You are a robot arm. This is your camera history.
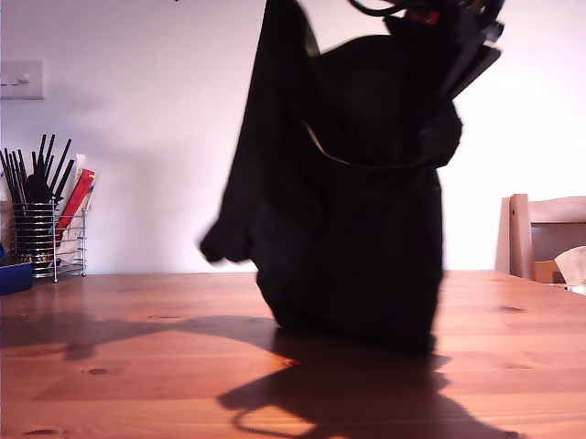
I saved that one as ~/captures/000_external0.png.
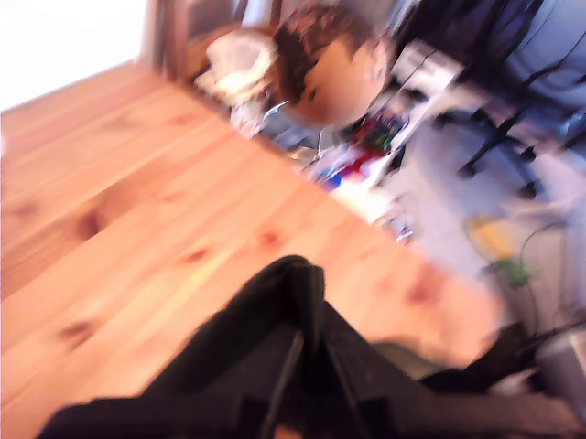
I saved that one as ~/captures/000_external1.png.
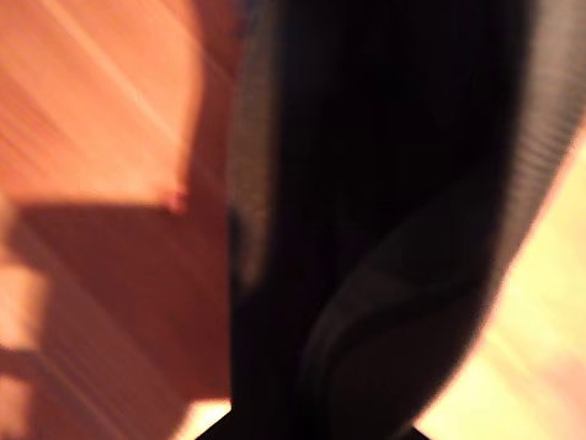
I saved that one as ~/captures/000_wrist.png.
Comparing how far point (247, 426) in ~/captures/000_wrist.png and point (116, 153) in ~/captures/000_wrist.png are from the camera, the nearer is point (247, 426) in ~/captures/000_wrist.png.
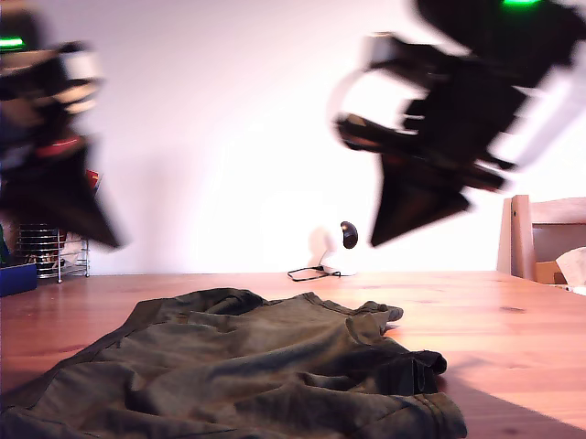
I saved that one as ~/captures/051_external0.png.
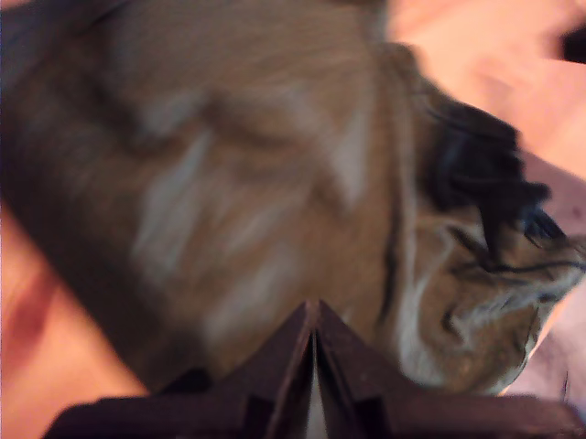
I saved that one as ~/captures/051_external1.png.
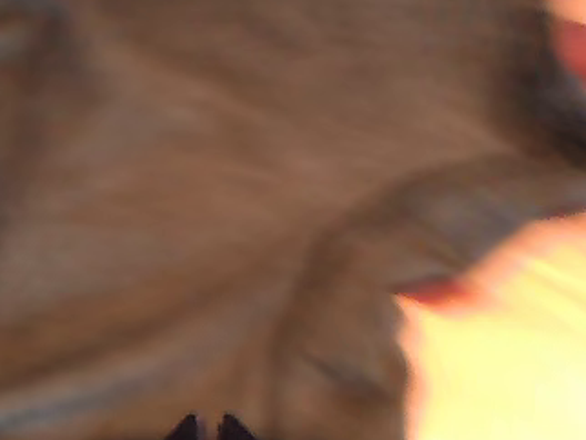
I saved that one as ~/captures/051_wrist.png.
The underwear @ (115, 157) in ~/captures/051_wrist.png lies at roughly 27.2 cm from the camera.
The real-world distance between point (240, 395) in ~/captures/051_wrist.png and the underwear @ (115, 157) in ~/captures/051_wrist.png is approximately 9.3 cm.
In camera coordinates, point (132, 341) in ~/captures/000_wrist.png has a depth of 30.2 cm.
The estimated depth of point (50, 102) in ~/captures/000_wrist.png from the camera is 32.0 cm.
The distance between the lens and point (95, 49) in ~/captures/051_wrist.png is 29.1 cm.
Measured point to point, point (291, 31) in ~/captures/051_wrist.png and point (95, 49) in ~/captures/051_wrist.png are 6.9 cm apart.
